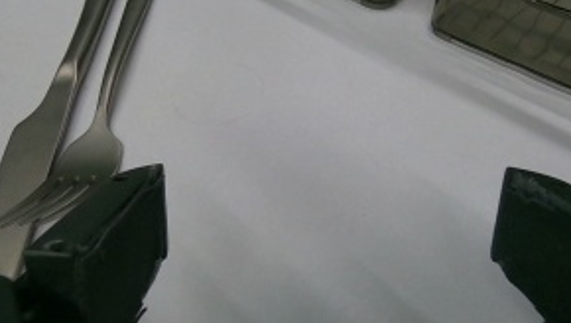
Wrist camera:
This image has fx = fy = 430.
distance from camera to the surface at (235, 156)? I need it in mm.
158 millimetres
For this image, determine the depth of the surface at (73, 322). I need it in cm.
6.1 centimetres
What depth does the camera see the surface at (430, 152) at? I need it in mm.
154 millimetres
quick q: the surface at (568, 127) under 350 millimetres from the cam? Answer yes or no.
yes
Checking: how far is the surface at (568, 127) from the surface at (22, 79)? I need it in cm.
22.8 centimetres
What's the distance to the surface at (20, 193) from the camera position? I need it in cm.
14.9 centimetres
